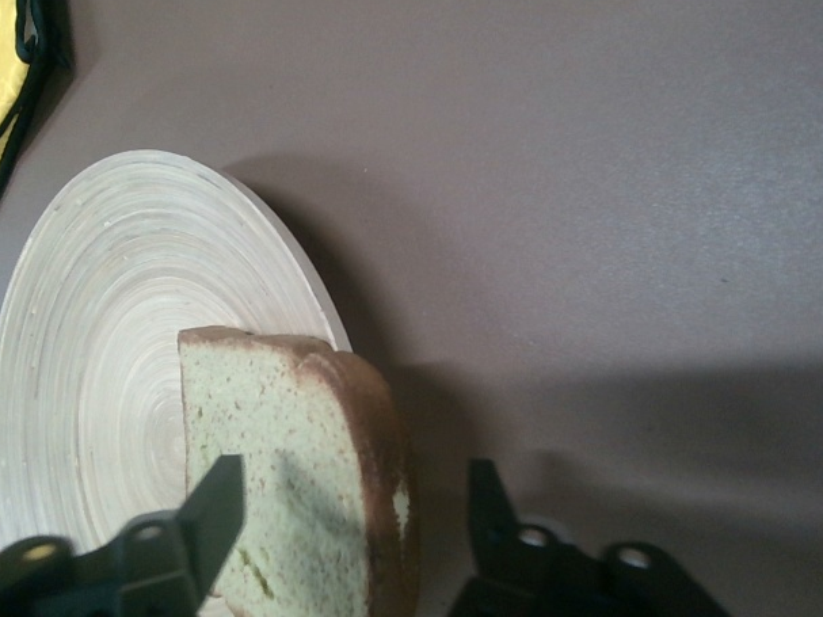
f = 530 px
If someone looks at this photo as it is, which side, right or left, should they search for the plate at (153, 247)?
left
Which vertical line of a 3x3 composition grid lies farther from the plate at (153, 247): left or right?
right
